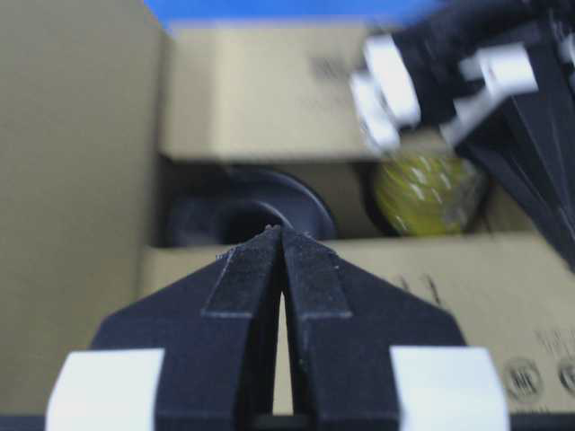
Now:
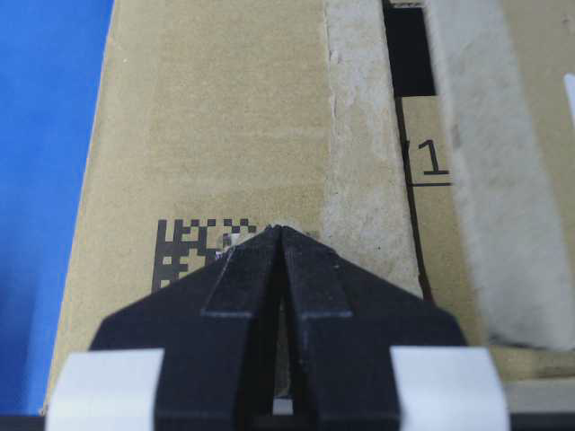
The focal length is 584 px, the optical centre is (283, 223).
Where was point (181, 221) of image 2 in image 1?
hidden
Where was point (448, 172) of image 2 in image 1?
hidden
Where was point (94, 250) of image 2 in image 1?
hidden
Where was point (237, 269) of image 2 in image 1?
on the gripper
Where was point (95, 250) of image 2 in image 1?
hidden
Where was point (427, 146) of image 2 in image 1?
hidden
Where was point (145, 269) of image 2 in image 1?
hidden
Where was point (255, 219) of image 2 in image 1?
hidden
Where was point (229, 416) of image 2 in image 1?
on the gripper
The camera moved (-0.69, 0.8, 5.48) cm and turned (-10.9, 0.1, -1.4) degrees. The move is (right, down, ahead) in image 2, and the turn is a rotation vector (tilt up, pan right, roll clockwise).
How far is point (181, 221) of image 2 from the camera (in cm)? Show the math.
Match in image 1: hidden, so can't triangulate
Estimated depth ~ 17.0 cm
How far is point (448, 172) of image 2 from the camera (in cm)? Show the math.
Match in image 1: hidden, so can't triangulate
Estimated depth ~ 18.0 cm
